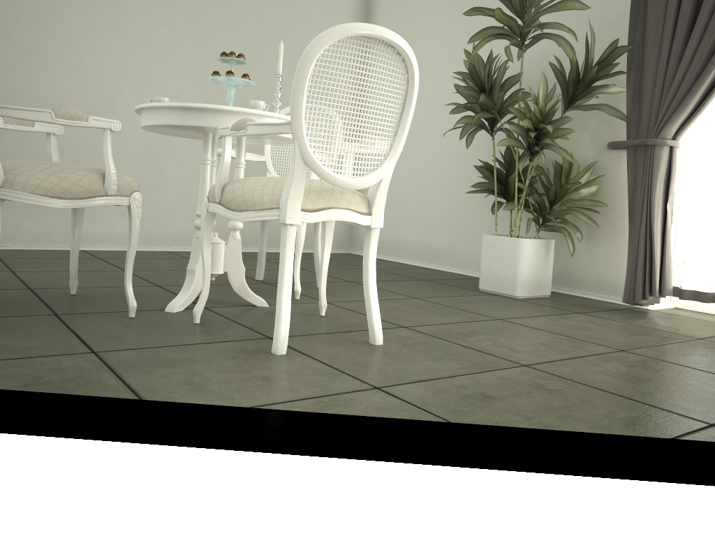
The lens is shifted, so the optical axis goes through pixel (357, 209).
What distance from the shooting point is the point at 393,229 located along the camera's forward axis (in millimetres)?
5488

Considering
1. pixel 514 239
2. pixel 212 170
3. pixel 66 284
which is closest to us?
pixel 212 170

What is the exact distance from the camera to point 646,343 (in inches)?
101

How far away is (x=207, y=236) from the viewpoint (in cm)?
229

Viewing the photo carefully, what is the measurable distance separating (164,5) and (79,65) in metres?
0.83

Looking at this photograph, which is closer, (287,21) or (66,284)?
(66,284)

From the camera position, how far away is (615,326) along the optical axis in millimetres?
2887

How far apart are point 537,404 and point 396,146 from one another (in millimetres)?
958

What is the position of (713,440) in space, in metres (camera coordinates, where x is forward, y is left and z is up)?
(1.45, -0.84, -0.54)

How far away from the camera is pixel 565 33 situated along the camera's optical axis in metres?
4.13

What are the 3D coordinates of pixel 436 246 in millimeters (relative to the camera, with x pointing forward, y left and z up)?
(5032, -647, -302)

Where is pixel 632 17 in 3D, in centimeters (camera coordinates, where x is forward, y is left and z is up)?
(353, -158, 110)

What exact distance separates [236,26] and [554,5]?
2.78 m

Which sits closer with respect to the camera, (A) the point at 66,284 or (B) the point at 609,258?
(A) the point at 66,284

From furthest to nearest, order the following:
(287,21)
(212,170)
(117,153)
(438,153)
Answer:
1. (287,21)
2. (438,153)
3. (117,153)
4. (212,170)

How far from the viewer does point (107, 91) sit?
4.62 meters

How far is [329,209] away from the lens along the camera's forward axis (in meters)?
2.05

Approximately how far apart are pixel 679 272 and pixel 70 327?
3070 millimetres

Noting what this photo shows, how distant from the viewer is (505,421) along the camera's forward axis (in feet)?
4.82

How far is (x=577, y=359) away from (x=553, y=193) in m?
1.68

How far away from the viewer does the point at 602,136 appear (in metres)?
3.87

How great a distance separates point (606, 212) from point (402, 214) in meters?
1.95
